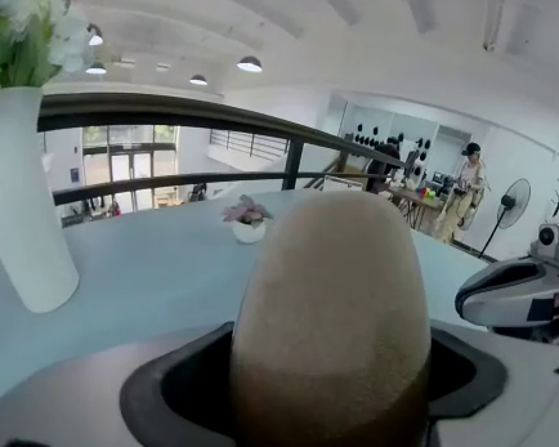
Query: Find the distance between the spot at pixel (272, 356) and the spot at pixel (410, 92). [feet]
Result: About 13.6 ft
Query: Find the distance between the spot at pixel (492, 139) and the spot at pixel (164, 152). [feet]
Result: About 24.4 ft
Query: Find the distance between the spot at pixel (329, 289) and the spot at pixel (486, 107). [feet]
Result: About 13.3 ft
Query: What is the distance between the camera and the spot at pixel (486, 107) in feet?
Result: About 5.6 ft
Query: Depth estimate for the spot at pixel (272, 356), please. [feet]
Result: About 0.2 ft
